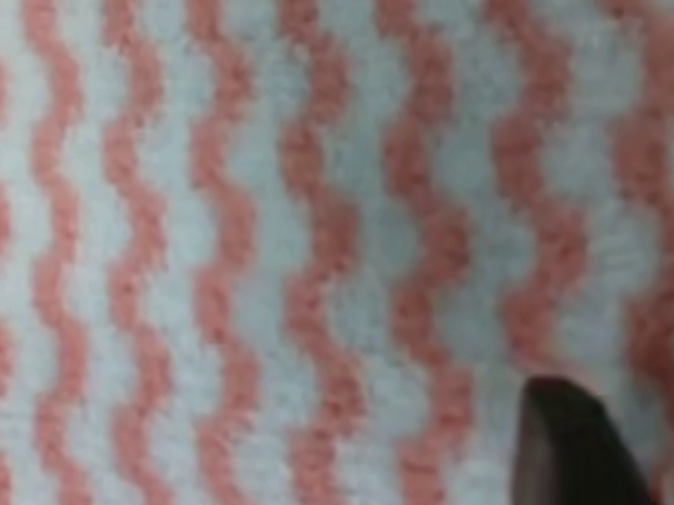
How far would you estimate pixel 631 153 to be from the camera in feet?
0.43

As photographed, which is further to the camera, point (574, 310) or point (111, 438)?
point (111, 438)

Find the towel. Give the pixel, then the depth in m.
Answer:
(178, 176), 0.152 m

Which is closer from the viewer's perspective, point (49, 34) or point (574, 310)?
point (574, 310)

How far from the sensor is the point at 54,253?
15.9 cm

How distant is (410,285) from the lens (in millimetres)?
141

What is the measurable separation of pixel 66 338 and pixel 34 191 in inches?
0.95

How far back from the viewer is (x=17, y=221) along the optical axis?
16.2 centimetres

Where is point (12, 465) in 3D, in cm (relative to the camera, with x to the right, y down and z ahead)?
(-5.2, 3.5, 16.2)

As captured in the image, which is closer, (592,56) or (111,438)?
(592,56)

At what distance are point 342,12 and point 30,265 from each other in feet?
0.21

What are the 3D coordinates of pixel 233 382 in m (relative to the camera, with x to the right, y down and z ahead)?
(-0.015, 0.019, 0.149)

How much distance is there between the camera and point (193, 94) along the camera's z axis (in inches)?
5.95

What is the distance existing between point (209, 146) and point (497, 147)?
42 millimetres

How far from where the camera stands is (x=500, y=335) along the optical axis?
0.14 metres

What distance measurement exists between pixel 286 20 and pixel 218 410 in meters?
0.06

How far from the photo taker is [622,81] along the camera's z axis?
13.2 cm

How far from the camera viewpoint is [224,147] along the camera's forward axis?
0.15m
